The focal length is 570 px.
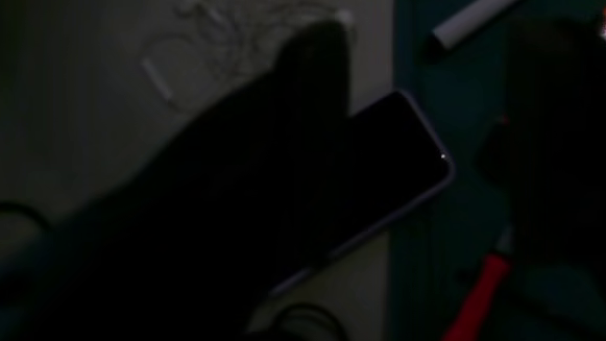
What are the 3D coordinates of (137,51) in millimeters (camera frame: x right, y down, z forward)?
(-110, -83, 424)

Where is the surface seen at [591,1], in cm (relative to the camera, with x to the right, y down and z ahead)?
(19.6, -11.5, 34.8)

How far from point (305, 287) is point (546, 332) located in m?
0.148

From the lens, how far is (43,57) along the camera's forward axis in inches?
17.29

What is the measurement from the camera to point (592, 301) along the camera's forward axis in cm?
31.8

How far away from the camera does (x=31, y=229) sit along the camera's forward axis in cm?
41.6

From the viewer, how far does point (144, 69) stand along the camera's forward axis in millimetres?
420

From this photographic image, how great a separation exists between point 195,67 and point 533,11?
0.235m

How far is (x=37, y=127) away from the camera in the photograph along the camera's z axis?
0.430m

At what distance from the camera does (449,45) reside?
0.357 metres

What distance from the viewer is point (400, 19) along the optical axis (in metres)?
0.381

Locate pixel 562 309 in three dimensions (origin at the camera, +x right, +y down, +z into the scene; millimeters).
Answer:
(154, 85, 323)

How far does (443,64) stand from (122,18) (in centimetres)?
22.8

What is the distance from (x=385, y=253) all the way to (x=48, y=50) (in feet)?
0.897

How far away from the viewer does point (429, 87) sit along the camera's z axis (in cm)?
36.8

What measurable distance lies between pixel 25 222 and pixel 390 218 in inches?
9.18

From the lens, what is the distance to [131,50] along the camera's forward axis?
0.425 m

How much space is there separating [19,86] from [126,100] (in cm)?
7.7
